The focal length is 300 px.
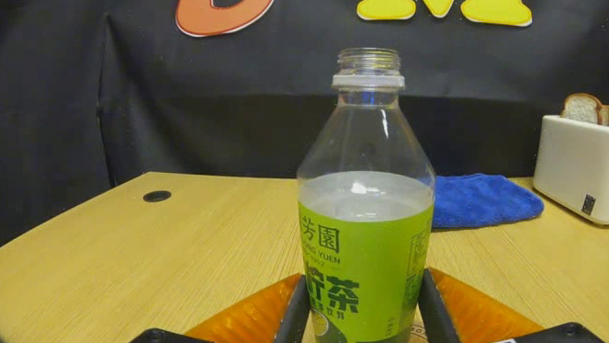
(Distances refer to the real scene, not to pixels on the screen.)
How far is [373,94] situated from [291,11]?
474 millimetres

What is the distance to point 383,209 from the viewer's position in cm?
9.8

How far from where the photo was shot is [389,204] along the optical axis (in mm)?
98

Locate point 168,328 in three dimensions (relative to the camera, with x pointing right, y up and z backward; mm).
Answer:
(-110, -134, -177)

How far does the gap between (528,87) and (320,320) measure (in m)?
0.509

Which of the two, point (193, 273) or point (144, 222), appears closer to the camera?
point (193, 273)

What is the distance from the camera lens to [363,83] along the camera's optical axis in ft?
0.334

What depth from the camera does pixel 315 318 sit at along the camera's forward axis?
129 mm

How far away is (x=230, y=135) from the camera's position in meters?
0.561

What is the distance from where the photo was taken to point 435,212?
335 mm

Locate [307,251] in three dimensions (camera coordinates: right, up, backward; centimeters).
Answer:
(0.0, -3.8, -11.9)

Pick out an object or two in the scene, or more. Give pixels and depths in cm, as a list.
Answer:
- bottle (366, 251): 10.0 cm

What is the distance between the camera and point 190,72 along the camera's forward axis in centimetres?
55.2

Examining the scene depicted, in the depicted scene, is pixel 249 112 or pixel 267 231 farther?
pixel 249 112

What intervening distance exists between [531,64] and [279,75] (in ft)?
1.477

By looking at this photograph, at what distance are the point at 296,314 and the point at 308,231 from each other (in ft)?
0.137

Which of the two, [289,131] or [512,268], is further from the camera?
[289,131]

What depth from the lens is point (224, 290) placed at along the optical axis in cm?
23.2
